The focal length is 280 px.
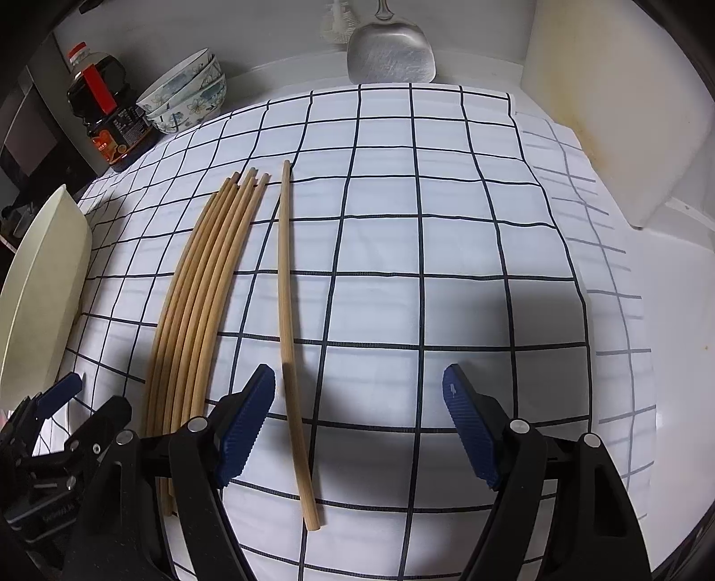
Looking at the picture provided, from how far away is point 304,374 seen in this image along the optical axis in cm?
12.8

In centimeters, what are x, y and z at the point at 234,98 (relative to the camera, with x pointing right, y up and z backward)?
(-18.4, 30.5, -28.9)

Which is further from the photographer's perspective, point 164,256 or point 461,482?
point 164,256

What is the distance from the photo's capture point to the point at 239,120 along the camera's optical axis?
0.707ft

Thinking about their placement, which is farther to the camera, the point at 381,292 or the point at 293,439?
the point at 381,292

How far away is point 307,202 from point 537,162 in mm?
190

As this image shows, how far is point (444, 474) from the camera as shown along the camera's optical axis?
10.0cm

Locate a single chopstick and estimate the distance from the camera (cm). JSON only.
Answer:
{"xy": [286, 313], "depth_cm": 13.9}

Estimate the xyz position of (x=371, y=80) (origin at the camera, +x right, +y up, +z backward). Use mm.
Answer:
(12, 227, -209)

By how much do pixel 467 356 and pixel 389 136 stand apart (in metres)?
0.176

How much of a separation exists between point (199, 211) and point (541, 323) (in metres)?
0.247

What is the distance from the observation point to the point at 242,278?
15.3 centimetres

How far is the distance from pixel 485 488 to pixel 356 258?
0.442 feet

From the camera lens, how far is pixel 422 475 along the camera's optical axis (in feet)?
0.335

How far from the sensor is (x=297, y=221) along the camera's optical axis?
16.5 centimetres

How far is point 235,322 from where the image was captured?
141 millimetres

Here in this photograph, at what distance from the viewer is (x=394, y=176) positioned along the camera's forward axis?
172mm
